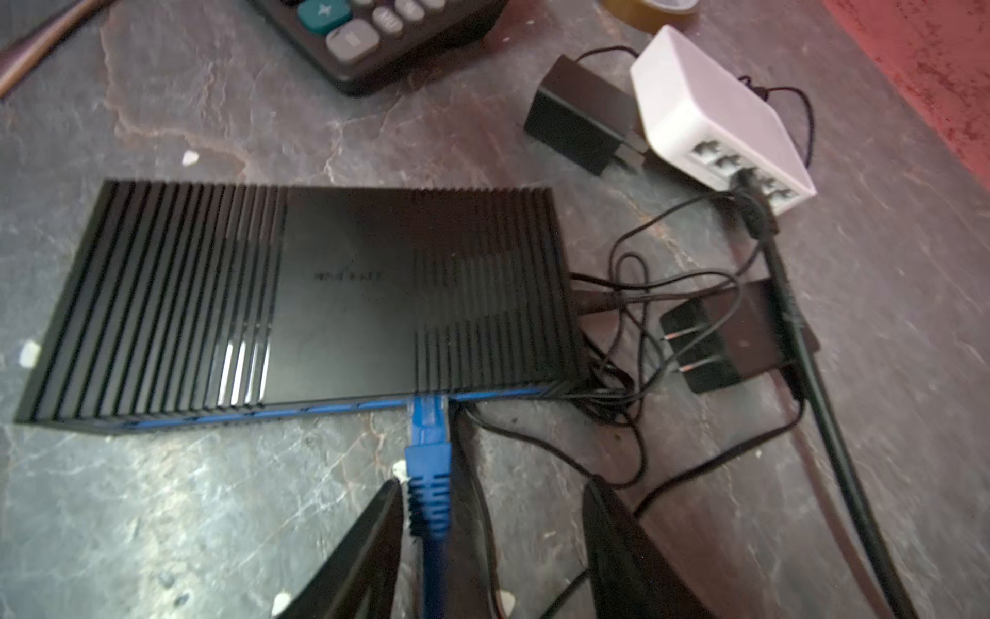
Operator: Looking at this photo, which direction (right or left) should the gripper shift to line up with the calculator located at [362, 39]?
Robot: left
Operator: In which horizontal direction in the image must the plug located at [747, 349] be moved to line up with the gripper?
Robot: left
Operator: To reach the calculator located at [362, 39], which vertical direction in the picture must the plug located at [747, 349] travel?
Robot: up
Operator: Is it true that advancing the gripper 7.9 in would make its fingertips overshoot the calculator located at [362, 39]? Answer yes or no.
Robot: Yes.
